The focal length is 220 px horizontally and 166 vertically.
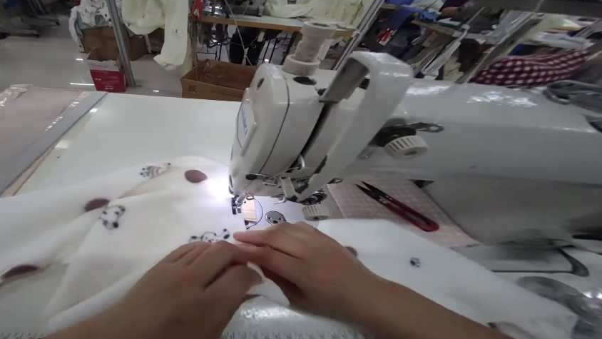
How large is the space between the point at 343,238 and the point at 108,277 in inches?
10.30

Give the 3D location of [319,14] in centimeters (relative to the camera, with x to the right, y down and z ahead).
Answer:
(11.4, -146.1, 170.2)

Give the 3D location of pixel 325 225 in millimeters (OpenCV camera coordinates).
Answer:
(26, 94, 320)

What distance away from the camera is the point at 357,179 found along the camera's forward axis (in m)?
0.39

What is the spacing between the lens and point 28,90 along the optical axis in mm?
280

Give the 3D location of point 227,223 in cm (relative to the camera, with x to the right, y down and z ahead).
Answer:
(-8.5, 8.7, 25.8)

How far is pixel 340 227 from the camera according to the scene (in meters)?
0.32

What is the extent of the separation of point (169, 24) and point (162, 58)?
14.0 cm

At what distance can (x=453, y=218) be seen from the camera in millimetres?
378

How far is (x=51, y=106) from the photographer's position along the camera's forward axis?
0.28m

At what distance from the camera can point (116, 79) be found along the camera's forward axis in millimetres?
1305

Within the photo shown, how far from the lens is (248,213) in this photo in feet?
0.93

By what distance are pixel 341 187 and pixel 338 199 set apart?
0.084 ft

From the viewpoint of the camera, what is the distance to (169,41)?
26.56 inches

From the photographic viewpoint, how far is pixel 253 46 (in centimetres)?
144.7
